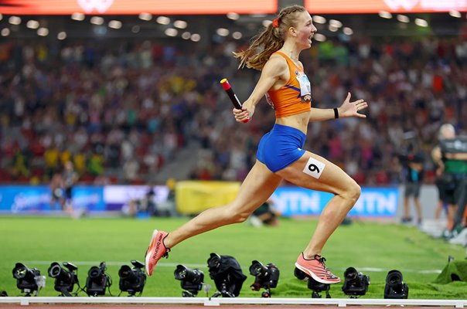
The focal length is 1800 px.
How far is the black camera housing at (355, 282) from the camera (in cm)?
1541.4
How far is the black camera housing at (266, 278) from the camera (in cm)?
1575.8
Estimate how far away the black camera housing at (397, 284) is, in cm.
1538.3
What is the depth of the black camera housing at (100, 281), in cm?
1572.7
